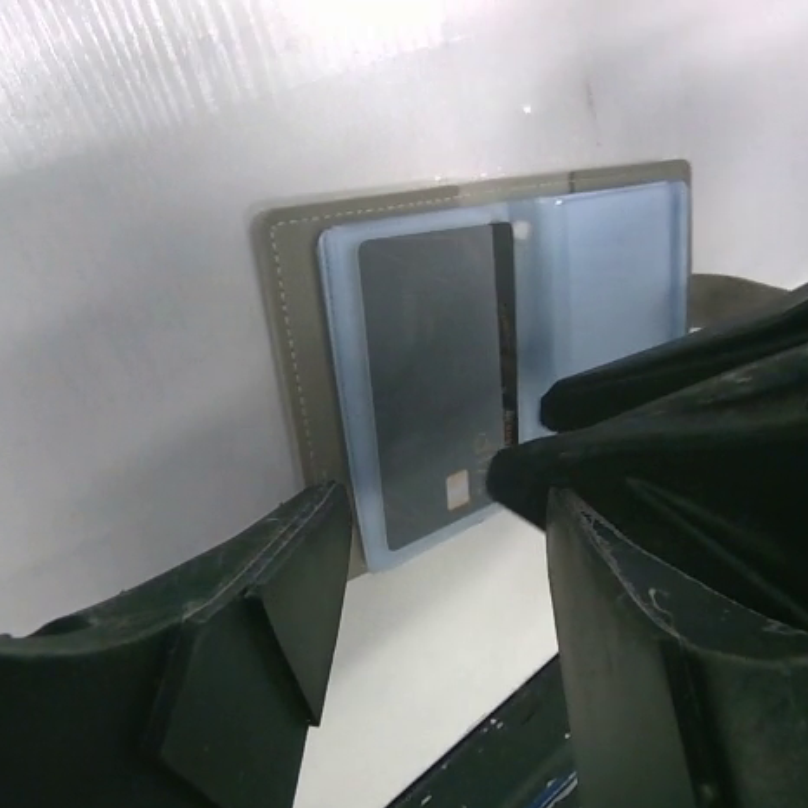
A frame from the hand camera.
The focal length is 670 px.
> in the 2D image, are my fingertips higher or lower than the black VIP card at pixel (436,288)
lower
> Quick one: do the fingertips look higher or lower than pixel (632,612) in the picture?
higher
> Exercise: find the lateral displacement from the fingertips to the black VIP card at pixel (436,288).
left by 0.4 centimeters
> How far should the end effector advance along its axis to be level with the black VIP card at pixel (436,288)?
6.4 centimeters
